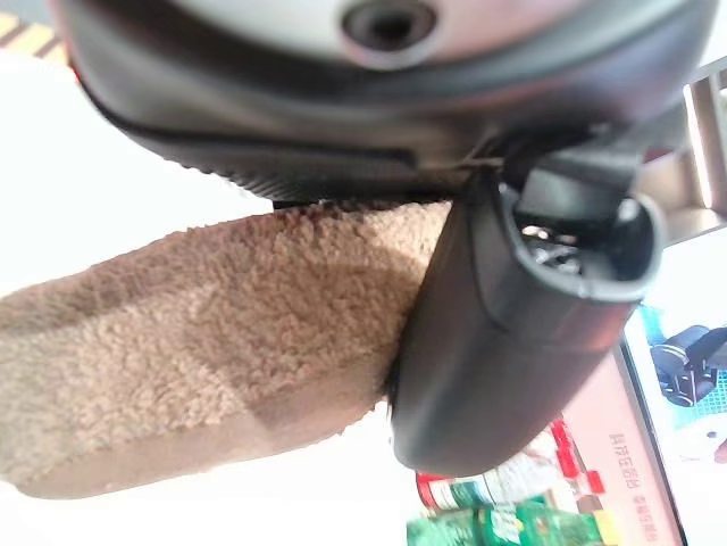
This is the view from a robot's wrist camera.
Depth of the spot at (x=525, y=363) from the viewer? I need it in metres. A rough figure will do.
around 0.06 m
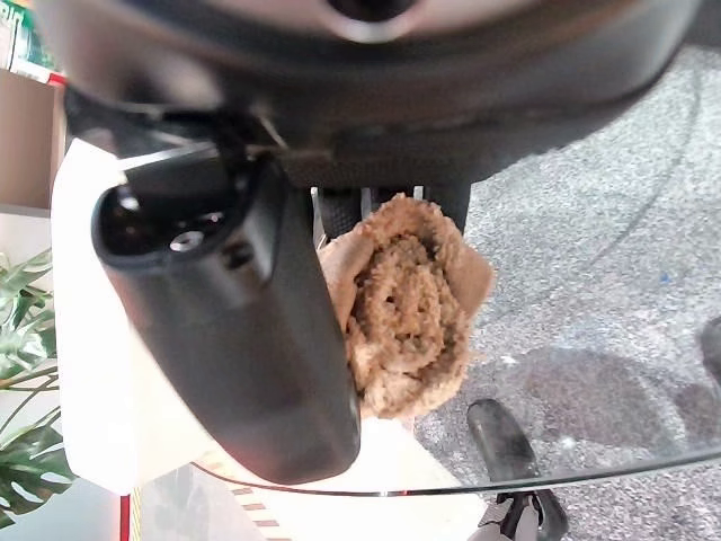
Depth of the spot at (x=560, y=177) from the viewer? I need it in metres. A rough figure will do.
around 0.55 m
